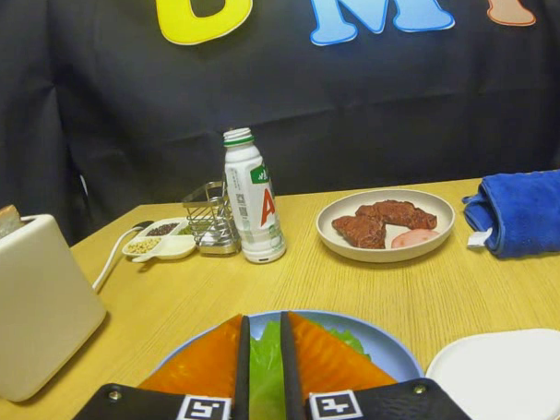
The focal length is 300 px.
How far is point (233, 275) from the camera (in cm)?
39.6
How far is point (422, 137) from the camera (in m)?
0.618
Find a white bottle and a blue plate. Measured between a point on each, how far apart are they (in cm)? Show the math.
White bottle: at (252, 199), depth ≈ 38.7 cm
Blue plate: at (388, 356), depth ≈ 17.9 cm
Gap across the image ≈ 16.8 cm
Depth gap = 38.7 - 17.9 = 20.8 cm
Total distance = sqrt(gap across the image^2 + depth gap^2) = sqrt(16.8^2 + 20.8^2) = 26.7 cm
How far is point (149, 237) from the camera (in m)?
0.531
